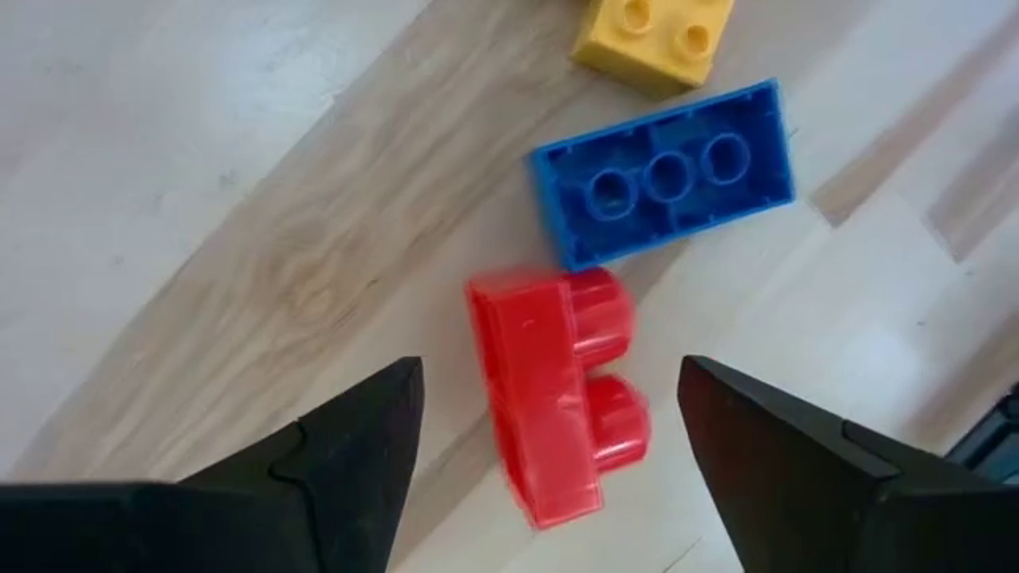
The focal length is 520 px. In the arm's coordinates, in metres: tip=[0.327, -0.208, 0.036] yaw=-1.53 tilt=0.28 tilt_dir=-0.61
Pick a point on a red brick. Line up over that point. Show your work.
Red brick: pixel (561, 390)
Spot straight below the gripper: (544, 363)
Gap right in the picture ≈ 0.004 m
Gap up in the picture ≈ -0.007 m
Picture right, in the arm's axes = (cos(yaw), sin(yaw)) = (cos(-1.53), sin(-1.53)) = (0.041, -0.999)
Picture up, in the arm's axes = (-sin(yaw), cos(yaw)) = (0.999, 0.041)
Move = gap right · picture right + gap up · picture up = 0.004 · (0.041, -0.999) + (-0.007) · (0.999, 0.041) = (-0.007, -0.004) m
New position = tip + move = (0.327, -0.208) + (-0.007, -0.004) = (0.320, -0.212) m
Distance to move = √((-0.007)² + (-0.004)²) = 0.008 m
Lined up already (within 0.02 m)? 0.008 < 0.02, so yes
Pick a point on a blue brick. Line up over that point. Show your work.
Blue brick: pixel (669, 167)
Spot straight below the gripper: (544, 363)
Gap right in the picture ≈ 0.035 m
Gap up in the picture ≈ 0.048 m
Picture right, in the arm's axes = (cos(yaw), sin(yaw)) = (cos(-1.53), sin(-1.53)) = (0.041, -0.999)
Picture up, in the arm's axes = (-sin(yaw), cos(yaw)) = (0.999, 0.041)
Move = gap right · picture right + gap up · picture up = 0.035 · (0.041, -0.999) + 0.048 · (0.999, 0.041) = (0.049, -0.033) m
New position = tip + move = (0.327, -0.208) + (0.049, -0.033) = (0.376, -0.241) m
Distance to move = √(0.049² + (-0.033)²) = 0.059 m
Lined up already (within 0.02 m)? 0.059 ≥ 0.02, so no
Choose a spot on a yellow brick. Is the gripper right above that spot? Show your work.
Yellow brick: pixel (653, 37)
Spot straight below the gripper: (544, 363)
Gap right in the picture ≈ 0.027 m
Gap up in the picture ≈ 0.079 m
Picture right, in the arm's axes = (cos(yaw), sin(yaw)) = (cos(-1.53), sin(-1.53)) = (0.041, -0.999)
Picture up, in the arm's axes = (-sin(yaw), cos(yaw)) = (0.999, 0.041)
Move = gap right · picture right + gap up · picture up = 0.027 · (0.041, -0.999) + 0.079 · (0.999, 0.041) = (0.080, -0.024) m
New position = tip + move = (0.327, -0.208) + (0.080, -0.024) = (0.407, -0.232) m
Distance to move = √(0.080² + (-0.024)²) = 0.084 m
Lined up (within 0.02 m)? 0.084 ≥ 0.02, so no
